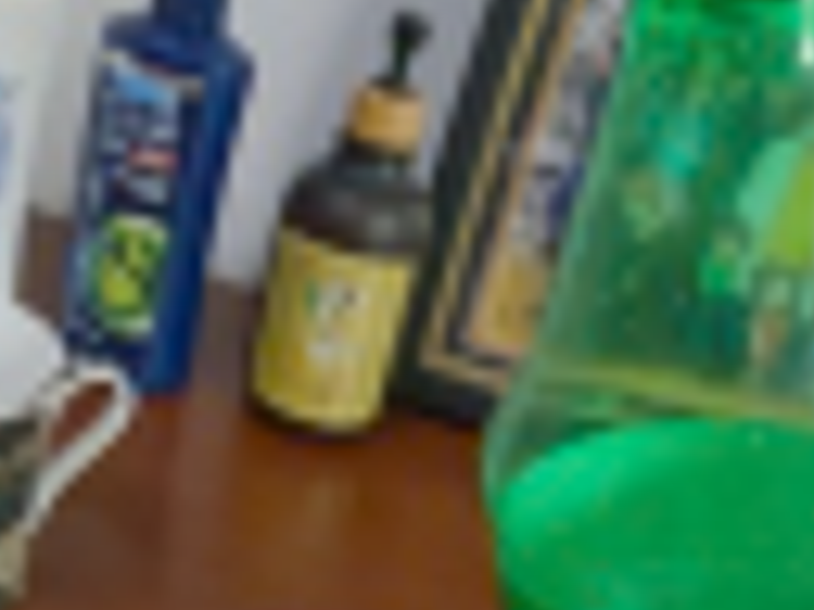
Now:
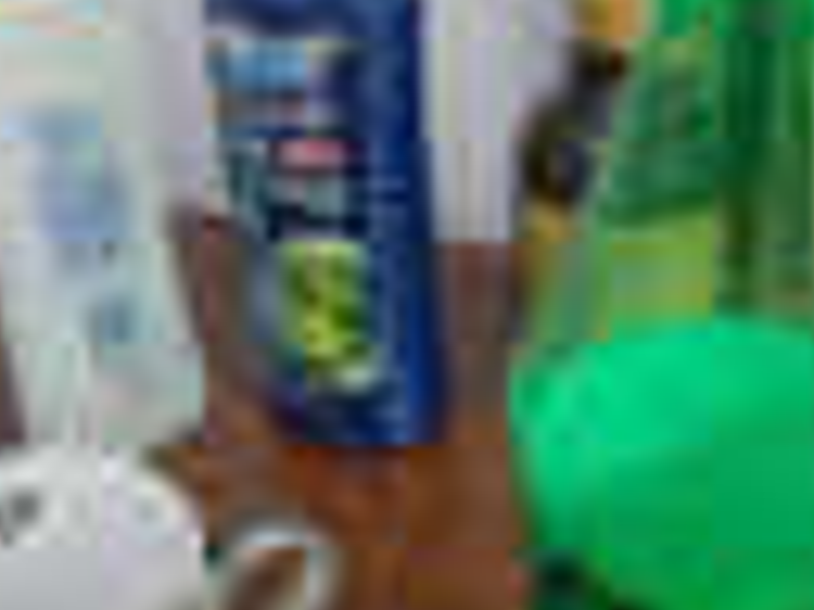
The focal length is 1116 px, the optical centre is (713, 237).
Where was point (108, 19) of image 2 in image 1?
[37, 23]
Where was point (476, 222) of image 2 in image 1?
[231, 256]
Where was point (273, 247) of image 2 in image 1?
[105, 217]
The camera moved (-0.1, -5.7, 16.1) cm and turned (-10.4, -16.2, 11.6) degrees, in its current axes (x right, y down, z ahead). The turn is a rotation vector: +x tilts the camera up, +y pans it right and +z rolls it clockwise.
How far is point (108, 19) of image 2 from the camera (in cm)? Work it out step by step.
In image 1: (37, 23)
Lens distortion: too large to triangulate
Estimated depth ≈ 31.8 cm
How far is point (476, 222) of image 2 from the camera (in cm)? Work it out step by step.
In image 1: (231, 256)
Lens distortion: too large to triangulate
Estimated depth ≈ 54.6 cm
